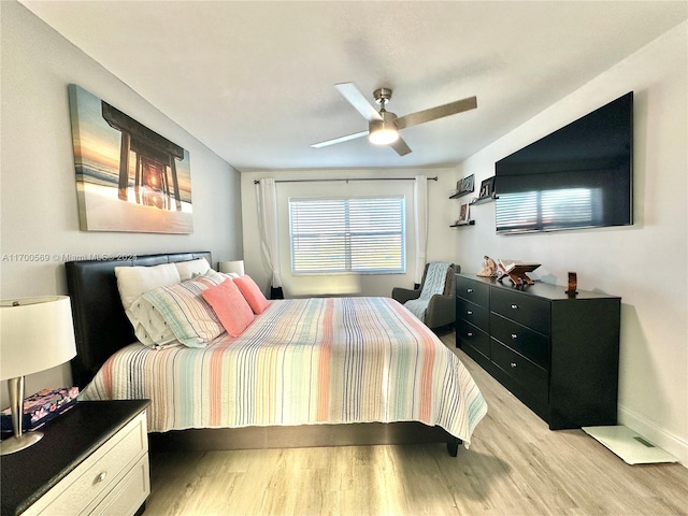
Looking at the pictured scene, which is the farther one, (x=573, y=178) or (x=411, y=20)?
(x=573, y=178)

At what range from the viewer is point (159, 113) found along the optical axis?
2.42 metres

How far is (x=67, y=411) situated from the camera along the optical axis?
4.37 ft

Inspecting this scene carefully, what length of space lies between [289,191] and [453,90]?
9.65 ft

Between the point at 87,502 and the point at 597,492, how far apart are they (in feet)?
7.43

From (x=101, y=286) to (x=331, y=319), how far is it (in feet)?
4.85

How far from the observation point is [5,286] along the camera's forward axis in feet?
4.22

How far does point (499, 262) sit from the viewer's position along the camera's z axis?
284 cm

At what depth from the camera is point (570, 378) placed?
1960 mm

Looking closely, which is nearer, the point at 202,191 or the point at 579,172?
the point at 579,172

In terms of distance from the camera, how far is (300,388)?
5.46ft

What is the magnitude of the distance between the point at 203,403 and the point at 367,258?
11.0 ft

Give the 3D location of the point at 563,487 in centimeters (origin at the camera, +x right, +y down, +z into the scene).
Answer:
(113, 118, 152)

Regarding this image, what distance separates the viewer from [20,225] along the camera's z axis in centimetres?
135

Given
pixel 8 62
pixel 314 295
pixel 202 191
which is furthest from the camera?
pixel 314 295

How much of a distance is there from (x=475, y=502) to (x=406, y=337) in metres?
0.84

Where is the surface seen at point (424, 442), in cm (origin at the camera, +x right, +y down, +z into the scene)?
(49, 112, 179)

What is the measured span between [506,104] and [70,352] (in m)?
3.18

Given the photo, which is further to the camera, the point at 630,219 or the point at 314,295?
the point at 314,295

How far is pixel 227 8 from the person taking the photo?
1.37 m

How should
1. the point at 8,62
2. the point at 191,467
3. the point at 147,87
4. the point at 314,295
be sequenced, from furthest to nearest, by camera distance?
1. the point at 314,295
2. the point at 147,87
3. the point at 191,467
4. the point at 8,62

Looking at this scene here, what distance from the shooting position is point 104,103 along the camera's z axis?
5.97 ft

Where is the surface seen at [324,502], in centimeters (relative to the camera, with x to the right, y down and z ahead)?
(-10, 121, 146)
